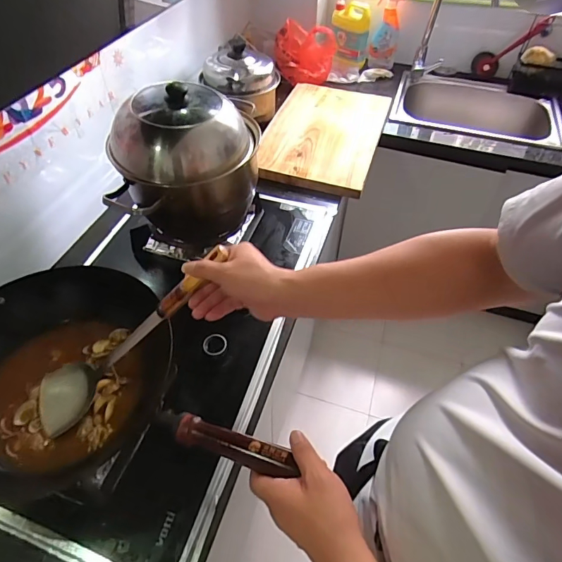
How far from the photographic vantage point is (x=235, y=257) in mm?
497

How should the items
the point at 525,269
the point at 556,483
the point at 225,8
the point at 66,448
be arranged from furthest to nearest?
the point at 225,8
the point at 66,448
the point at 525,269
the point at 556,483

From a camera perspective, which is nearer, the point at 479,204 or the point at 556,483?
the point at 556,483

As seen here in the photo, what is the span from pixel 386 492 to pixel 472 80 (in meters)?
1.610

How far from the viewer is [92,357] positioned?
648 millimetres

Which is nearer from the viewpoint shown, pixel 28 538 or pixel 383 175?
pixel 28 538

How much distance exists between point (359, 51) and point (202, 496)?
1515 millimetres

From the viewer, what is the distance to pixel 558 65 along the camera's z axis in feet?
4.520

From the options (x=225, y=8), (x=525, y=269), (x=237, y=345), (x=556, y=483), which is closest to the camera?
(x=556, y=483)

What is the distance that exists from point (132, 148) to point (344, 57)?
1102 millimetres

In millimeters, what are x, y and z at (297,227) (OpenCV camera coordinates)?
(41, -130, 986)

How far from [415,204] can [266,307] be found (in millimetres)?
1060

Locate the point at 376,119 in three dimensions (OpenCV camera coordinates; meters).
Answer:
(0.314, -0.530, 1.323)

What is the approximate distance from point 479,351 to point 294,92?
116.2cm

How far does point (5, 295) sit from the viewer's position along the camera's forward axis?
64.7 cm

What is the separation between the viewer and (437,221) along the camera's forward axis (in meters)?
1.398

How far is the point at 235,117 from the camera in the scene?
766 mm

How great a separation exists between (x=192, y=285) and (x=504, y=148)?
1.141 metres

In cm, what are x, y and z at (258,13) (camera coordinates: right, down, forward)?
(-8.5, -101.6, 150.2)

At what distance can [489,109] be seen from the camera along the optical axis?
5.050 ft

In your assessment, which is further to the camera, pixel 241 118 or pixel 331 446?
pixel 331 446

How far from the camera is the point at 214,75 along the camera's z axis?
111.2cm

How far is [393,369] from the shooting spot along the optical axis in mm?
1595
